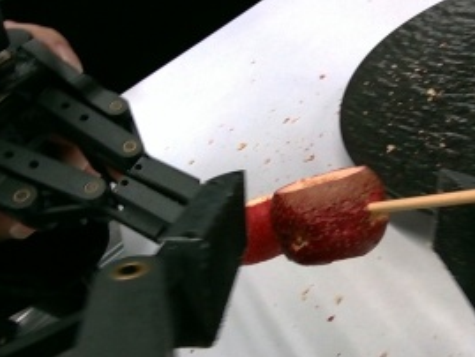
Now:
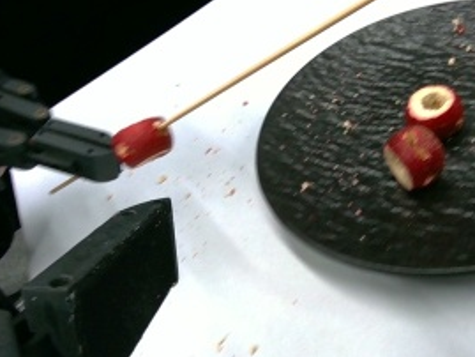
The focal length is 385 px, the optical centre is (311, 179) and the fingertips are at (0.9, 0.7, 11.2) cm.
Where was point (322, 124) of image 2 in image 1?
[405, 92]
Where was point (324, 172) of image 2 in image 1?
[409, 136]
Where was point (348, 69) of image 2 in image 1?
[432, 40]
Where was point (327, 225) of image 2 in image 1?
[416, 183]
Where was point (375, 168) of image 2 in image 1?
[462, 133]
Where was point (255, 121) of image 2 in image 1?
[332, 92]
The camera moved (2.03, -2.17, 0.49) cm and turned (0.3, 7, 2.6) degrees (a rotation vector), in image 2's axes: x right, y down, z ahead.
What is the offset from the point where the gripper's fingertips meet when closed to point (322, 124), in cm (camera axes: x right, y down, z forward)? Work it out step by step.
In image 1: (405, 92)
Lens distortion: small
With the camera's turn undone = (405, 92) rotated by (-0.3, -7, -2.6) degrees = (352, 93)
Disparity in y = 93 - 124 = -31 px
Pixels from centre = 93 - 179 = -86 px
Depth = (focal length × move down - pixels from centre × move ahead) / disparity = (385 × (-2.17) - (-86) × 0.49) / (-31) = (-835.45 - (-42.14)) / (-31) = -793.31 / (-31) = 25.6 cm
Right of the camera = (x - centre x) × depth / focal length = (322 - 311) × 25.6 / 385 = 0.7 cm
Down from the camera = (y - centre y) × depth / focal length = (124 - 179) × 25.6 / 385 = -3.7 cm
From the fingertips = (right, down, depth) - fingertips = (0.7, -3.7, 25.6) - (0.9, 0.7, 11.2) = (-0.2, -4.4, 14.4) cm
Would the fingertips close on that exact spot? no
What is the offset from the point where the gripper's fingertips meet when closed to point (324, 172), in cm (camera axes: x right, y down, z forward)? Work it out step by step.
In image 1: (409, 136)
Lens distortion: small
With the camera's turn undone = (409, 136) rotated by (-0.3, -7, -2.6) degrees = (358, 136)
Disparity in y = 136 - 172 = -36 px
Pixels from centre = 136 - 179 = -43 px
Depth = (focal length × move down - pixels from centre × move ahead) / disparity = (385 × (-2.17) - (-43) × 0.49) / (-36) = (-835.45 - (-21.07)) / (-36) = -814.38 / (-36) = 22.6 cm
Right of the camera = (x - centre x) × depth / focal length = (324 - 311) × 22.6 / 385 = 0.8 cm
Down from the camera = (y - centre y) × depth / focal length = (172 - 179) × 22.6 / 385 = -0.4 cm
From the fingertips = (right, down, depth) - fingertips = (0.8, -0.4, 22.6) - (0.9, 0.7, 11.2) = (-0.1, -1.1, 11.4) cm
Would the fingertips close on that exact spot? no
